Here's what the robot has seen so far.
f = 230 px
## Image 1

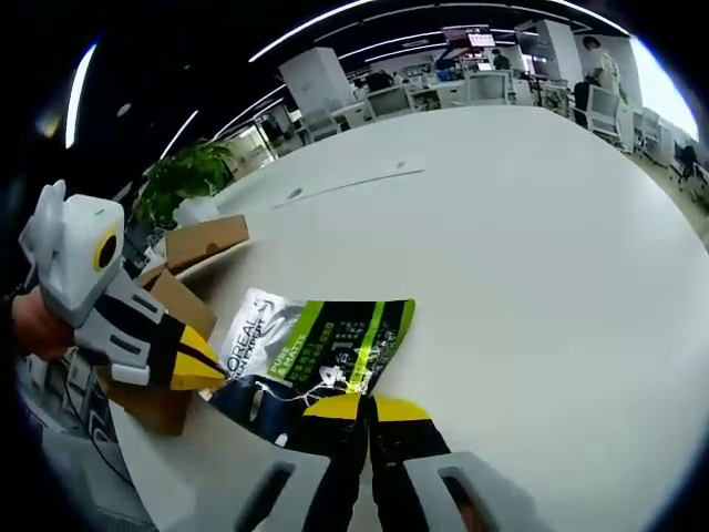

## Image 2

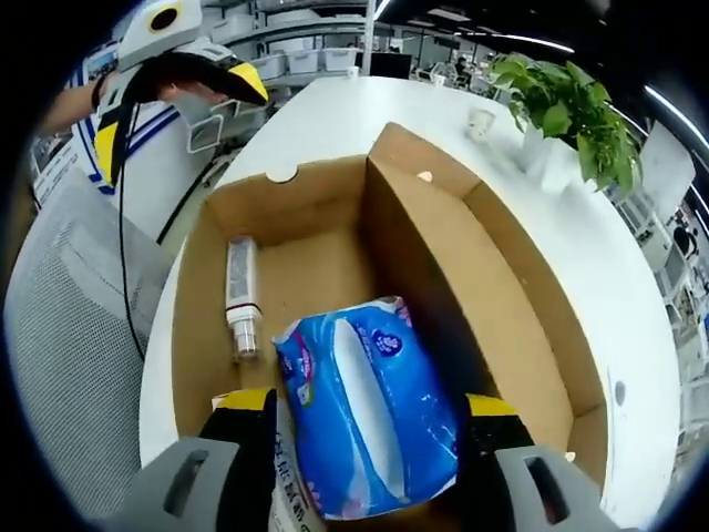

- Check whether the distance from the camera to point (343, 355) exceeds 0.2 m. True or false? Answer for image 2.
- False.
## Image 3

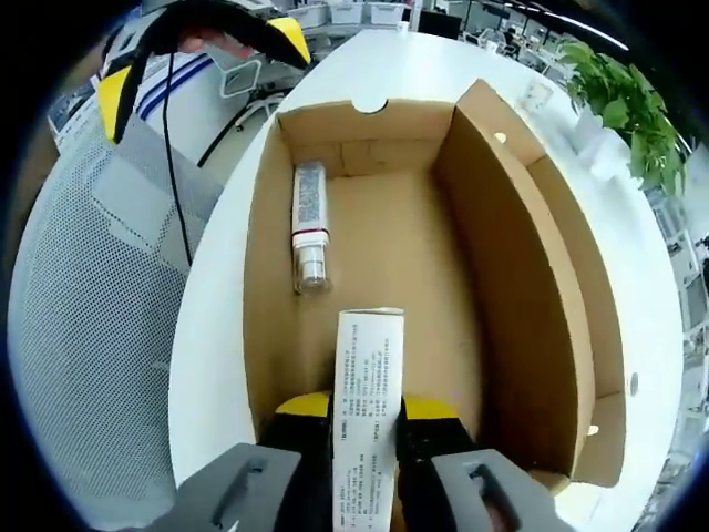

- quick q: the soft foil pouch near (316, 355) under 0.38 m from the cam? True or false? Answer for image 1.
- True.
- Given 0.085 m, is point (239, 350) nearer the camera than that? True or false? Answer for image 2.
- False.
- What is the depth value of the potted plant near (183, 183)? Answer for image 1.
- The potted plant near (183, 183) sits about 0.481 m away.
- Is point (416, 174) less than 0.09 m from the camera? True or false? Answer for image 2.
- False.
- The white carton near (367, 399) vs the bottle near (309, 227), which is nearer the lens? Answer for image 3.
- That's the white carton.
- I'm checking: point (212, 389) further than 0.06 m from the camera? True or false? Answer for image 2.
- True.
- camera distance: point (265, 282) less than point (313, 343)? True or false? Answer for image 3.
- True.
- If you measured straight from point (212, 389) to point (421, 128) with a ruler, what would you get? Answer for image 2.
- ~0.601 m
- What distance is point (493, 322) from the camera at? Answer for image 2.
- Its depth is about 0.125 m.
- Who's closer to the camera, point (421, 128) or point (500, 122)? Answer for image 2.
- It looks like point (421, 128) is nearer.
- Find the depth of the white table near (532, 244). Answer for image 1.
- Roughly 0.153 m from the viewpoint.
